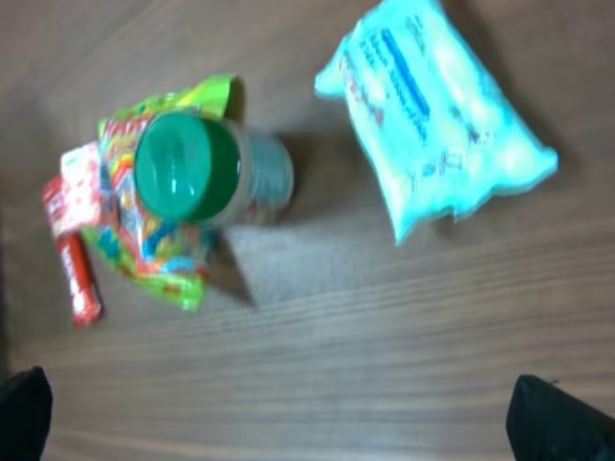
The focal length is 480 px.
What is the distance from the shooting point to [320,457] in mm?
305

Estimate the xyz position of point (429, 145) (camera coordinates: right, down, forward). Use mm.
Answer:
(61, -43, 244)

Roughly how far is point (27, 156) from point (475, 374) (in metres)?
0.512

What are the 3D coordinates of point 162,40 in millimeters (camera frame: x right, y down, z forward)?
(-125, -165, 404)

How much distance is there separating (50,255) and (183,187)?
306 mm

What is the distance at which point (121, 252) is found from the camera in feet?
1.211

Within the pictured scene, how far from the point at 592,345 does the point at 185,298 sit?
23.8cm

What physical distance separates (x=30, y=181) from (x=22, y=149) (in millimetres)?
46

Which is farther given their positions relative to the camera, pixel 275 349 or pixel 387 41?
pixel 275 349

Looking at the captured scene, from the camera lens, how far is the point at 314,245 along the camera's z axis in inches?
12.32

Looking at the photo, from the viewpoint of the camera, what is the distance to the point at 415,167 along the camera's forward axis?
24.3 centimetres

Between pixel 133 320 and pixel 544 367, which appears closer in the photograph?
pixel 544 367

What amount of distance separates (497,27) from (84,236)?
390mm

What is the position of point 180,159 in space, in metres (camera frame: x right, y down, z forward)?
(-0.071, -0.040, 0.263)

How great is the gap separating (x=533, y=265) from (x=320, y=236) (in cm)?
12.4

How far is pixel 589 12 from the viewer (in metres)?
0.233

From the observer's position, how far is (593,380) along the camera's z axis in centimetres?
23.0

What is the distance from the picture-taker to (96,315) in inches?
16.85

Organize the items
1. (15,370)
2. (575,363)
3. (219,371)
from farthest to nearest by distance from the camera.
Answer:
(15,370)
(219,371)
(575,363)

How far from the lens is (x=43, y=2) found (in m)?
0.522

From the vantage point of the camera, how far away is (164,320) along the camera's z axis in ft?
1.268

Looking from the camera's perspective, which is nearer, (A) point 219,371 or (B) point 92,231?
(A) point 219,371

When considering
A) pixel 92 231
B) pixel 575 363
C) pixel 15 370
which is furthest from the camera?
pixel 15 370
